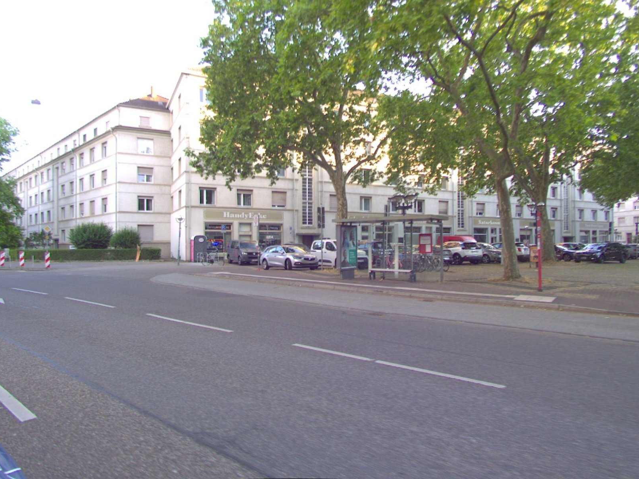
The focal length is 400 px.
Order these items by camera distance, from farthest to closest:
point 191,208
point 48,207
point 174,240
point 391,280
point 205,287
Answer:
point 48,207
point 174,240
point 191,208
point 391,280
point 205,287

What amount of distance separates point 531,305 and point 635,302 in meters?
2.31

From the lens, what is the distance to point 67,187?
168ft

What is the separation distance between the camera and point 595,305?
10.2m

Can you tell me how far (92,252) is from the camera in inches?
1320

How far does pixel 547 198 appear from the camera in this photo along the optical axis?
1139 inches

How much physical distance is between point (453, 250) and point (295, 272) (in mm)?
13169

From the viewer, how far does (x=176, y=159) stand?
38.8 meters

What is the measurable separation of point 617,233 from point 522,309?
7648 cm

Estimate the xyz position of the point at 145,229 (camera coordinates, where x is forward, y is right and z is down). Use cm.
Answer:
(4146, -1859, -104)

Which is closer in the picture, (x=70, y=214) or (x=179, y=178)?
(x=179, y=178)

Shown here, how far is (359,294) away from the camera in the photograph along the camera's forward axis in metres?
13.6

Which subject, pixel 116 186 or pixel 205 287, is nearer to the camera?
pixel 205 287

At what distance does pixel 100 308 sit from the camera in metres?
9.54

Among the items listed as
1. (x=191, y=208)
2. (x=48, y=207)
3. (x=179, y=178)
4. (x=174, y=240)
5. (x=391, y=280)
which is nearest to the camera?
(x=391, y=280)

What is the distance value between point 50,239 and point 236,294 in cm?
5070

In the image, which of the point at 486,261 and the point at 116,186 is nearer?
the point at 486,261

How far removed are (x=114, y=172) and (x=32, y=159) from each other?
34.7 metres

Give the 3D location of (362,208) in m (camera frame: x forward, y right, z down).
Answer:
(44.11, 4.66, -3.25)

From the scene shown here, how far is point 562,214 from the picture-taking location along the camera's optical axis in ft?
200

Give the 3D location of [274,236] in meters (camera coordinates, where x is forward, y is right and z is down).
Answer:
(39.02, -4.50, -0.26)

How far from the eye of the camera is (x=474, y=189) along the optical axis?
39277mm

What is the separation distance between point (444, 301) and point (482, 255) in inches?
695
